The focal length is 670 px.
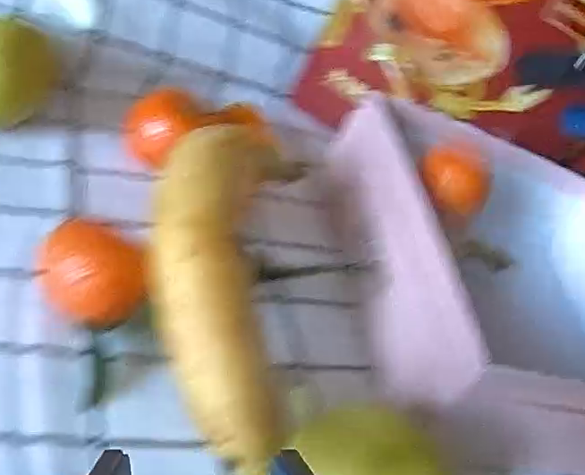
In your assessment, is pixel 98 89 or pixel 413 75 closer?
pixel 98 89

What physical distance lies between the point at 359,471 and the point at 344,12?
0.315m

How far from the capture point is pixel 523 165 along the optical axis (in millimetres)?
423

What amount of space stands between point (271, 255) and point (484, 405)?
133 millimetres

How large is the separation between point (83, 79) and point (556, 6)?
0.301 metres

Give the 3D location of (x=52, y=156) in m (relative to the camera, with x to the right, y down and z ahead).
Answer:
(-0.120, -0.043, 0.322)

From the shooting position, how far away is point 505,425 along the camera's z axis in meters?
0.269

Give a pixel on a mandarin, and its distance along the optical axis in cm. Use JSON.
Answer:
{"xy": [454, 179], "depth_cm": 35.5}

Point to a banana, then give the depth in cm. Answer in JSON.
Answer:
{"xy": [208, 304], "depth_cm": 22.6}

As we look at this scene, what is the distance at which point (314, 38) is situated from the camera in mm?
482

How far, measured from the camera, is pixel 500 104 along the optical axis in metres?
0.434

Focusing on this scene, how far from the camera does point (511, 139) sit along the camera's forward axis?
1.482 feet

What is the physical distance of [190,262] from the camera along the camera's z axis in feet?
0.756

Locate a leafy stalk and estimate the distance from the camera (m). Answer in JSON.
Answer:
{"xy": [96, 372], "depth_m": 0.240}

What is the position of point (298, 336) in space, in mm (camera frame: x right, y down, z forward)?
(3, 45, 303)

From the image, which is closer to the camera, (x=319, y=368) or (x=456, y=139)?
(x=319, y=368)

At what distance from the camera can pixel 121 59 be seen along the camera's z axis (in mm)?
379

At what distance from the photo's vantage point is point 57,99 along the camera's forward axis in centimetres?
35.9

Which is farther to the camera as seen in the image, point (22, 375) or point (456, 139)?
point (456, 139)

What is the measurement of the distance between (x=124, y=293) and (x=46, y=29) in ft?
0.635
